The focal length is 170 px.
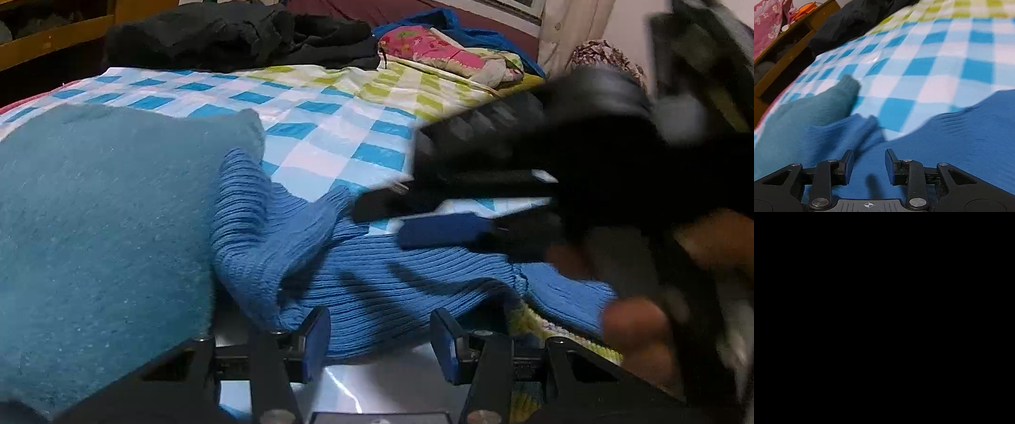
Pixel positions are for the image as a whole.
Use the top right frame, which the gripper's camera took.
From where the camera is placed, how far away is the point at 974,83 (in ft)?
0.755

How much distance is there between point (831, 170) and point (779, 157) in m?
0.195

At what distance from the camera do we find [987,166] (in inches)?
5.40

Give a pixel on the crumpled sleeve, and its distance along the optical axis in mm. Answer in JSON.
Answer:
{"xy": [860, 132], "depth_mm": 225}

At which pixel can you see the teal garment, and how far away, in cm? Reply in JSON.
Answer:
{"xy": [824, 104], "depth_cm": 27.6}

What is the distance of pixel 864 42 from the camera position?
0.580 metres

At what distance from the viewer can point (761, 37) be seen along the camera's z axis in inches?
41.19

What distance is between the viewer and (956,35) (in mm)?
333

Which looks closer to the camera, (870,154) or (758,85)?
(870,154)

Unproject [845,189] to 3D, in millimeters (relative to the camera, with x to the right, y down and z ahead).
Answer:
(-48, 106, 189)

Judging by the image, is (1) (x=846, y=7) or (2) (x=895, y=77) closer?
(2) (x=895, y=77)

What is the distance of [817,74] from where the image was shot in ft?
1.894

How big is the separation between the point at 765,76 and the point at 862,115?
95.8 centimetres

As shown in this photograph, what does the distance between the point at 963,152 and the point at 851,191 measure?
139 mm

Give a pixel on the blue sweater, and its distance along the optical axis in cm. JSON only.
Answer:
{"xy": [981, 137], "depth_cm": 16.2}

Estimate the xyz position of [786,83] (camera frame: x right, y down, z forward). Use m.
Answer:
(-0.665, -0.163, 1.002)

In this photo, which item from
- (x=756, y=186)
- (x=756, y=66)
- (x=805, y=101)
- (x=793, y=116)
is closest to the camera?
(x=756, y=186)

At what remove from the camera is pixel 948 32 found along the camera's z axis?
0.355m

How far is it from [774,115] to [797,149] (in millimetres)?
202

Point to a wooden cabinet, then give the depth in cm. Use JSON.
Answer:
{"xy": [757, 84], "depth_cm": 84.9}

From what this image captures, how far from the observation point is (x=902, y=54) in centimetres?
37.3
